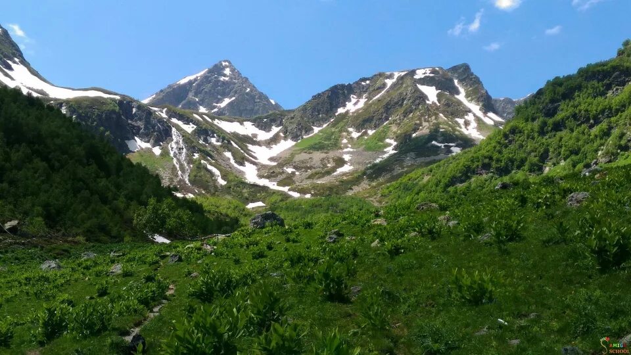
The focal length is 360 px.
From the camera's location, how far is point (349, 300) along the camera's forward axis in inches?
787

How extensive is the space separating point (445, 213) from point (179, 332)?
99.1 ft

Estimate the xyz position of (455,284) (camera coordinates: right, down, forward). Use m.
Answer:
(6.90, 5.28, 17.80)

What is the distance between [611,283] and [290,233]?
33357mm

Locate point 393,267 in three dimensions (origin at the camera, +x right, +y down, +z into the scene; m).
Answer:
(5.03, 5.79, 23.39)

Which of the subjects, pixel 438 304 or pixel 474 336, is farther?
pixel 438 304

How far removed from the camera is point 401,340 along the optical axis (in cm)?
1484

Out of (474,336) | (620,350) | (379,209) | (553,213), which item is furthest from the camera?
(379,209)

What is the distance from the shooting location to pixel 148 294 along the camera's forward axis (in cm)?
2408

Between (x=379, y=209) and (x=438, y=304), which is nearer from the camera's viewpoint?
(x=438, y=304)

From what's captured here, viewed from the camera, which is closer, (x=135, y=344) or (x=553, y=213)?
(x=135, y=344)

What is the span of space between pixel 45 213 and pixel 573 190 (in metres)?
89.6

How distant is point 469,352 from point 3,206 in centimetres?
8617

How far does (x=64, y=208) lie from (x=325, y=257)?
77.6m

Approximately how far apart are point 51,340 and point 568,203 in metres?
34.3

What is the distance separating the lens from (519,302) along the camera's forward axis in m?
16.1

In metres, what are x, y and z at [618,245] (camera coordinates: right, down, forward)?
(14.13, 3.17, 16.88)

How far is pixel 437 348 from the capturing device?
537 inches

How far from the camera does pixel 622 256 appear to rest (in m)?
16.8

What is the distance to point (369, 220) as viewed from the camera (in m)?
41.4

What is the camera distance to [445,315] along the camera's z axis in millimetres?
16266

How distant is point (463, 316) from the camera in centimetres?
1576

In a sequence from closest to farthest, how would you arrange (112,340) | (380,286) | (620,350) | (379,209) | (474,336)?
(620,350) < (474,336) < (112,340) < (380,286) < (379,209)
